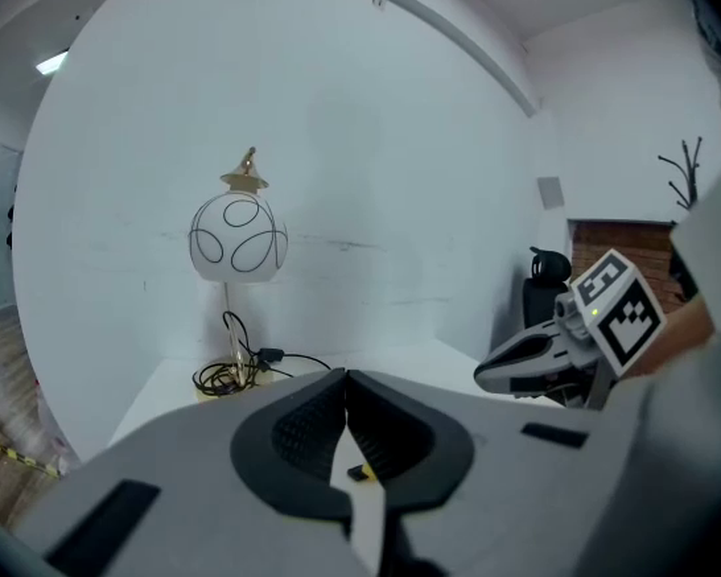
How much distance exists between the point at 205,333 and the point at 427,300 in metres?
0.627

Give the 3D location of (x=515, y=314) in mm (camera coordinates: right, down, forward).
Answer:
(906, 167, 1018)

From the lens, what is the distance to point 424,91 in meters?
0.488

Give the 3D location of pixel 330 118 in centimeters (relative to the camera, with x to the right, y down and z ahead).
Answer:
(-6.8, -42.1, 39.1)

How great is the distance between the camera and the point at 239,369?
27.2 cm

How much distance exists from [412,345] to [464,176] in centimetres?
62.7

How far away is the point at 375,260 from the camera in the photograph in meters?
0.525

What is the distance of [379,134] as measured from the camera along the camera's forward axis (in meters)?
0.454

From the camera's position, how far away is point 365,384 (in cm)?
9.1

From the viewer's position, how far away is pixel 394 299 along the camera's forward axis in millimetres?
577

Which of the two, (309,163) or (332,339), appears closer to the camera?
(309,163)

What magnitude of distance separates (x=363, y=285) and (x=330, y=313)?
0.112 meters

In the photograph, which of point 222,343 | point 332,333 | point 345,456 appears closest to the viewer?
point 345,456

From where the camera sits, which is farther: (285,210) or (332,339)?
(332,339)

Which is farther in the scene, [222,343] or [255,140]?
[222,343]

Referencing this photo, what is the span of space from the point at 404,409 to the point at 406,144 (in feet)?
2.112

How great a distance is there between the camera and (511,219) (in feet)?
2.719

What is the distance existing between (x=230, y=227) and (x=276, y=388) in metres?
0.183

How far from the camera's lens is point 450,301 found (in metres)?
0.697

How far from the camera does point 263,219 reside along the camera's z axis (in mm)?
211

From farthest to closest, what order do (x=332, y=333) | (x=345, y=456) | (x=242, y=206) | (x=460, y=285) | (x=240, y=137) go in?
1. (x=460, y=285)
2. (x=332, y=333)
3. (x=240, y=137)
4. (x=345, y=456)
5. (x=242, y=206)

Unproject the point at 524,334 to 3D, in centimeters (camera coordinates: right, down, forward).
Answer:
(20.7, 6.1, 21.3)

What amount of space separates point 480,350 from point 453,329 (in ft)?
0.971
